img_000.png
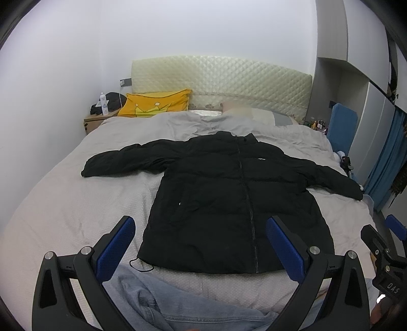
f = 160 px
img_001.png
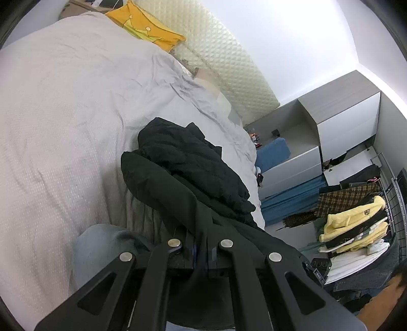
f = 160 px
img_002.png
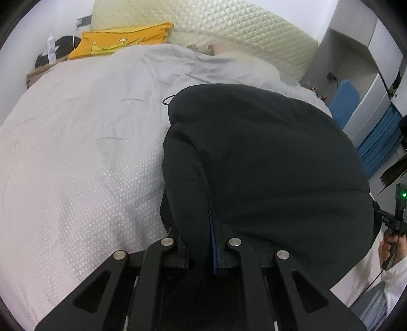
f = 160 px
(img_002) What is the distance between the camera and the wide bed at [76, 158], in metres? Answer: About 0.221 m.
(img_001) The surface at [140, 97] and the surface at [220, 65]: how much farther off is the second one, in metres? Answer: About 0.652 m.
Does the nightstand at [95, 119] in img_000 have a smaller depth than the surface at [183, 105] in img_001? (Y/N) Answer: N.
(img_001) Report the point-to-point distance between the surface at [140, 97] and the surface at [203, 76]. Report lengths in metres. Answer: About 0.832 m.
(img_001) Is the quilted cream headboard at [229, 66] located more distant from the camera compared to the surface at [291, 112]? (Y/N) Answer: N.
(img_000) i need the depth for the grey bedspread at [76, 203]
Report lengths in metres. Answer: About 0.463 m.
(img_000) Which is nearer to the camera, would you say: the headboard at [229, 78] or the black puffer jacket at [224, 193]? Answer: The black puffer jacket.
